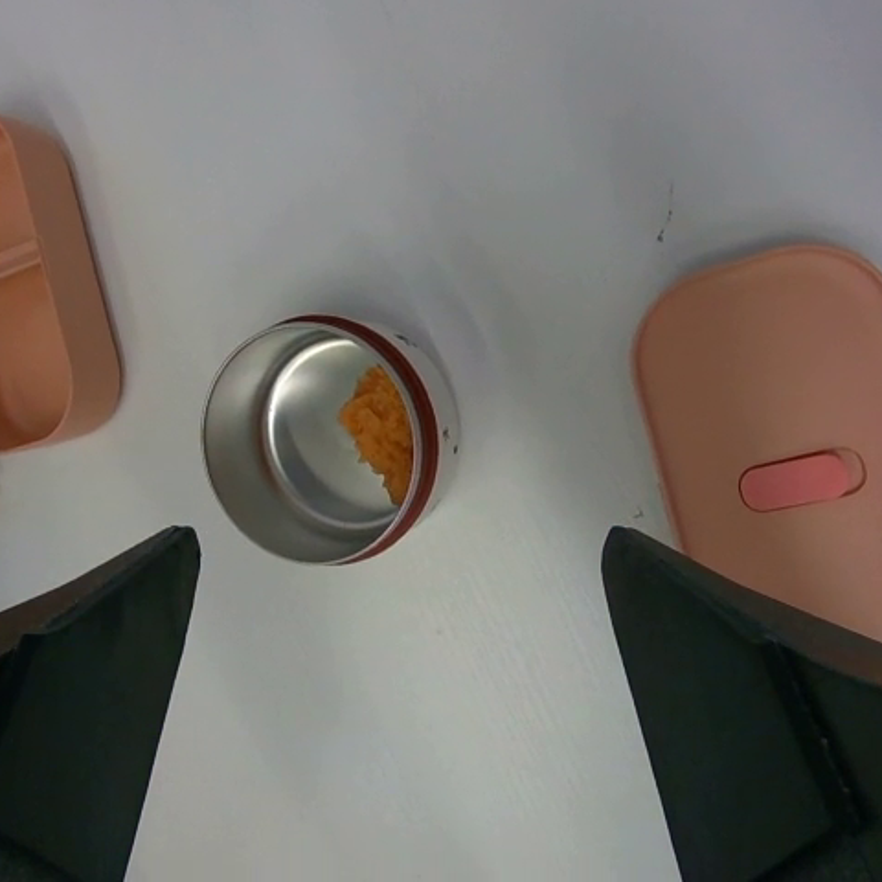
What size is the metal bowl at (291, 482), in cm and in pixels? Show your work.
Physical size ≈ 12.0 cm
Opposite edges: (237, 525), (415, 347)
Apparent size = √((415 − 237)² + (525 − 347)²) = 252 px
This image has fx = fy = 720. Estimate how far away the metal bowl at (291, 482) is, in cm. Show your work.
Distance = focal length × physical size ÷ apparent size = 720 × 12.0 ÷ 252 = 34.3 cm
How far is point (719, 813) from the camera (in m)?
0.096
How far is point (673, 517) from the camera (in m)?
0.315
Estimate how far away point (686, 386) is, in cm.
30.5
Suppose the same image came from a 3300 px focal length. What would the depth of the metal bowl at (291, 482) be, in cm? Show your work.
Distance = focal length × physical size ÷ apparent size = 3300 × 12.0 ÷ 252 = 157.1 cm
